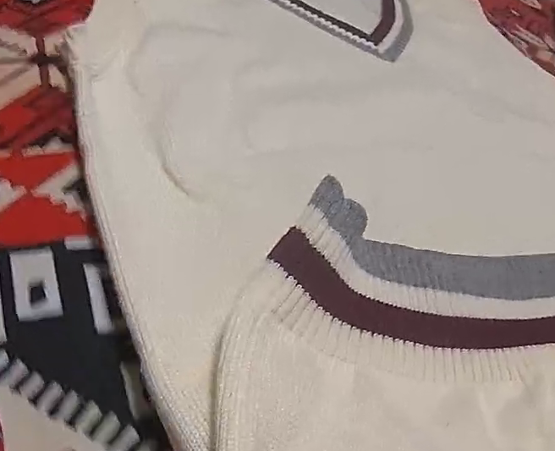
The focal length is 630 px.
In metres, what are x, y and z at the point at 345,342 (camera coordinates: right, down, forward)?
(0.026, 0.043, 0.231)

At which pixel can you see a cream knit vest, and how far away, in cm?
(317, 115), 33.5 cm

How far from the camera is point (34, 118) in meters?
0.278

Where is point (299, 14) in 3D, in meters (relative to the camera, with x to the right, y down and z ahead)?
(0.017, -0.147, 0.420)

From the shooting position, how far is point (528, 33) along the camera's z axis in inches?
23.92

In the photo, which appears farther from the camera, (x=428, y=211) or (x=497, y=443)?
(x=428, y=211)

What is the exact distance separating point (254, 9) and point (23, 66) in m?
0.163

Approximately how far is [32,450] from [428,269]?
182 mm

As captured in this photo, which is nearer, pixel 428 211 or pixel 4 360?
pixel 4 360

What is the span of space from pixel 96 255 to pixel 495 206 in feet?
0.705

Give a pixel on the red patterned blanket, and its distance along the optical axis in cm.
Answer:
[30,299], 21.2 cm

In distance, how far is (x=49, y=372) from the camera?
0.640ft

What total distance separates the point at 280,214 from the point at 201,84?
0.313 feet

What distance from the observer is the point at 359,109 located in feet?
1.165

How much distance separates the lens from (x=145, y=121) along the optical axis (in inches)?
11.25

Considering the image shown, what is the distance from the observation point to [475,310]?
0.269m

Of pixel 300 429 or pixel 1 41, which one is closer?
pixel 300 429

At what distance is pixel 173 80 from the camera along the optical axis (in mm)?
316

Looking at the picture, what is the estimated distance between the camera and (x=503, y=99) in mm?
443
